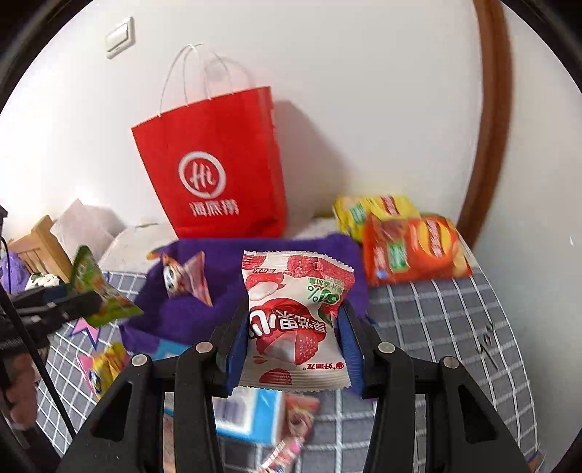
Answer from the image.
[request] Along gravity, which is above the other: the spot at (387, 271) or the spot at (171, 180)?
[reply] The spot at (171, 180)
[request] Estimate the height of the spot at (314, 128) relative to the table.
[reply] About 7.1 inches
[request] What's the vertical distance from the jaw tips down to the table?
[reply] About 6.2 inches
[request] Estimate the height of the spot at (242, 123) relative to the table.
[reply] About 8.8 inches
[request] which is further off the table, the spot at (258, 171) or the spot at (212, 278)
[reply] The spot at (258, 171)
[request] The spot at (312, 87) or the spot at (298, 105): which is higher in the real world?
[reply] The spot at (312, 87)
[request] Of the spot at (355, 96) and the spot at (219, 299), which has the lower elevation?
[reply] The spot at (219, 299)
